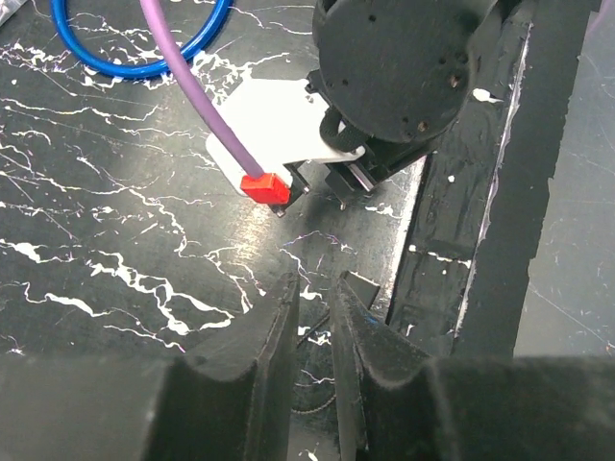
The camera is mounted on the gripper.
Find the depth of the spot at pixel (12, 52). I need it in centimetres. The depth of the spot at pixel (12, 52) is 42.0 centimetres.
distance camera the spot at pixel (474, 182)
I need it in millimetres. The spot at pixel (474, 182) is at a depth of 396 millimetres.
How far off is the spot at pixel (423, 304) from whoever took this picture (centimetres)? The spot at pixel (423, 304) appears at a camera distance of 38.8 centimetres.
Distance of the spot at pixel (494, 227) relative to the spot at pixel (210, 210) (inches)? In the real scene, the spot at pixel (210, 210) and the spot at pixel (494, 227) are separated by 10.6 inches, point to point.
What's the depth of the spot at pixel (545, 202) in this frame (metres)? Looking through the camera, the spot at pixel (545, 202) is about 0.391 metres away.
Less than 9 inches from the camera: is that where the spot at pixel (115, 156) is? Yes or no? no
